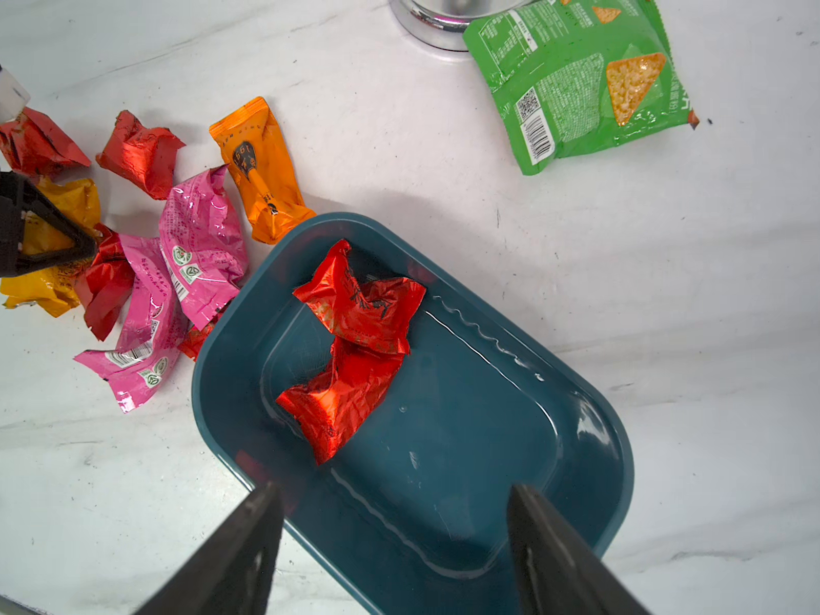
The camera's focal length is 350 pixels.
Operator: To center the red sachet located at (139, 150) on the gripper's axis, what sideways and vertical motion is required? I need it in centimetres. Round it. Just the number. Positive means left and up.
Robot: (+20, +7)
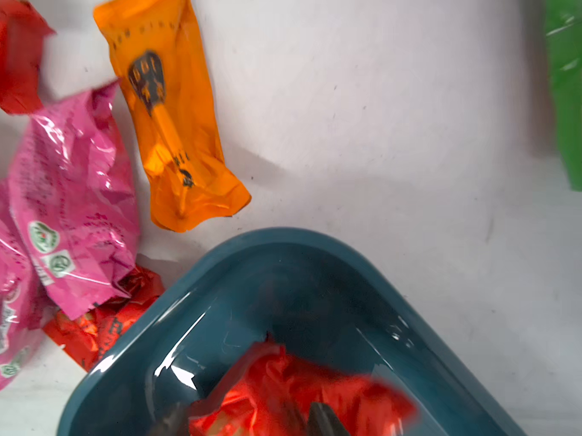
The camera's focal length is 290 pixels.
Operator: To center the red sachet located at (248, 422) on the gripper's axis, what sideways and vertical motion is required? I need it in centimetres. Round it. Just the number. Count left and up as positive.
Robot: (+0, -1)
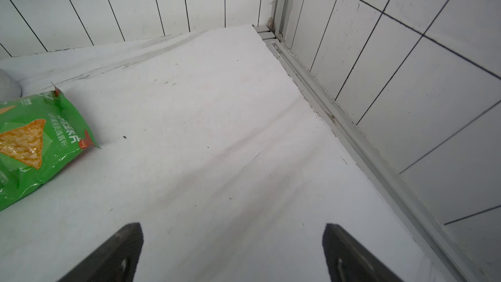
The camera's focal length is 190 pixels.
Operator: To center the green snack packet on the gripper's axis, what sideways and vertical motion is required? I need it in centimetres. Round it. Just the number. Positive means left and up.
Robot: (+19, +0)
